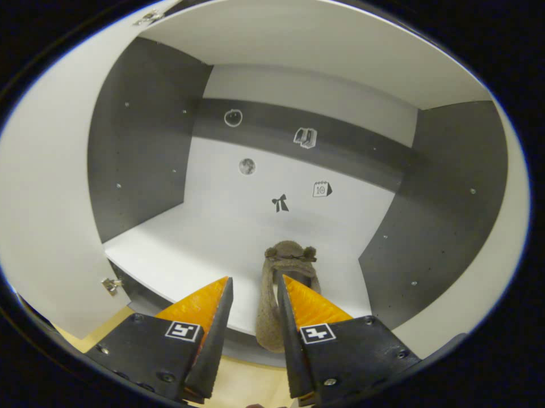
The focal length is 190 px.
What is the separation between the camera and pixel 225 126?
1.214 feet

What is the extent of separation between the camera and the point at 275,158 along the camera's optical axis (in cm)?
37.8

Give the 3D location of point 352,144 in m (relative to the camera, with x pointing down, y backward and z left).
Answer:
(-0.139, -0.329, -0.167)

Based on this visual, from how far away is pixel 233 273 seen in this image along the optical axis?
0.905 feet

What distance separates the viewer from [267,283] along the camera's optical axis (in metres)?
0.20

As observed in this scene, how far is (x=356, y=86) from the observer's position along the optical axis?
0.28 metres

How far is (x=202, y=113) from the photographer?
0.36m

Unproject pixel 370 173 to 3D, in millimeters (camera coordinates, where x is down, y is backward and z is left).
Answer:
(-74, -340, -209)

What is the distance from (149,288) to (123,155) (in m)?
0.24

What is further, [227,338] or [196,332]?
[227,338]

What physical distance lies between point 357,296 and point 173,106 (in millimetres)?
552

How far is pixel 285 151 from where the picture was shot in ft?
1.21

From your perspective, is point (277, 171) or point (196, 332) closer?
point (196, 332)

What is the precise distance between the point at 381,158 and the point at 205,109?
1.363 feet

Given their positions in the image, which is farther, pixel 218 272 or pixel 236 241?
pixel 236 241

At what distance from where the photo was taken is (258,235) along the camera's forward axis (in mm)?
413

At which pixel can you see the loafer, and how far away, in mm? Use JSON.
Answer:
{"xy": [284, 266], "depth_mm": 213}

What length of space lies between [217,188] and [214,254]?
19.6cm
